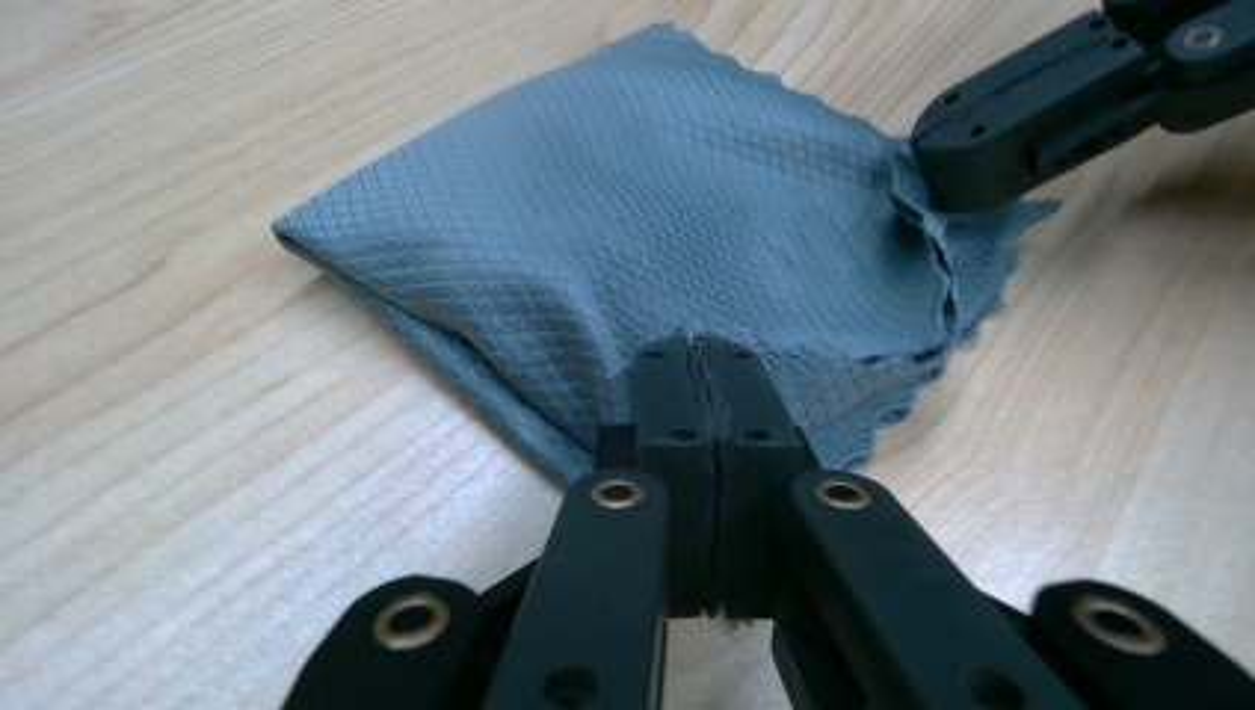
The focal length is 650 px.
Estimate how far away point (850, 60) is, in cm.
19.6
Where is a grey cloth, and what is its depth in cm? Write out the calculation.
Position in the image: (652, 199)
Endpoints: (400, 149), (913, 395)
Apparent span = √((913 − 400)² + (395 − 149)²) = 569 px
True span ≈ 10.6 cm
Depth = focal length × true span ÷ apparent span = 650 × 10.6 ÷ 569 = 12.1 cm
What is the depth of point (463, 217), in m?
0.112
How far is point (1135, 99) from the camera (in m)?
0.122
